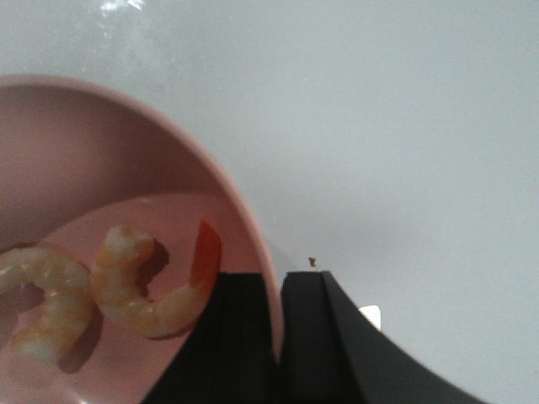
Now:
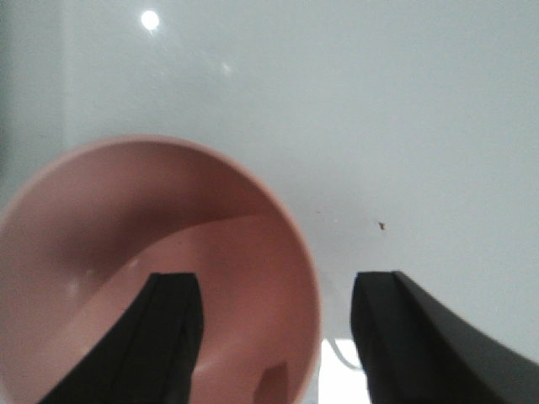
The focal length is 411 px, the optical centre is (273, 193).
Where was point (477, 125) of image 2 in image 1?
[425, 122]
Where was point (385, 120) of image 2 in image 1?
[313, 115]
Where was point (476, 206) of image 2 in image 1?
[422, 222]
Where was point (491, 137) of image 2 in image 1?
[442, 136]
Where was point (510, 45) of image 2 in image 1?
[469, 18]
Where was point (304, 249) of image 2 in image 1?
moved
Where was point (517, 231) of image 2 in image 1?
[470, 252]
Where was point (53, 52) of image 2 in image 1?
out of view
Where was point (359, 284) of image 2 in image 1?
on the gripper
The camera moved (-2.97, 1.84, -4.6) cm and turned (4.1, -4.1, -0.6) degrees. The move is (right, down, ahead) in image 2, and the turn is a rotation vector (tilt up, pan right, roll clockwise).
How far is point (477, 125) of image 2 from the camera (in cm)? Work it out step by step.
Match in image 1: (425, 122)
Lens distortion: small
Without the rotation = (425, 122) rotated by (-4.1, 4.1, 0.6) degrees = (458, 152)
Parallax in y = 152 − 125 = 27 px
Pixels from centre = 152 − 193 = -41 px
Depth = (focal length × move down − pixels from centre × move ahead) ÷ parallax = (411 × 1.84 − (-41) × (-4.6)) ÷ 27 = (756.24 − 188.6) ÷ 27 = 567.64 ÷ 27 = 21.0 cm
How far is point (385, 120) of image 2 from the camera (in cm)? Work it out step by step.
Match in image 1: (313, 115)
Lens distortion: small
Without the rotation = (313, 115) rotated by (-4.1, 4.1, 0.6) degrees = (343, 145)
Parallax in x = 343 − 385 = -42 px
Pixels from centre = 343 − 273 = 70 px
Depth = (focal length × move right − pixels from centre × move ahead) ÷ parallax = (411 × (-2.97) − 70 × (-4.6)) ÷ (-42) = (-1220.67 − (-322)) ÷ (-42) = -898.67 ÷ (-42) = 21.4 cm
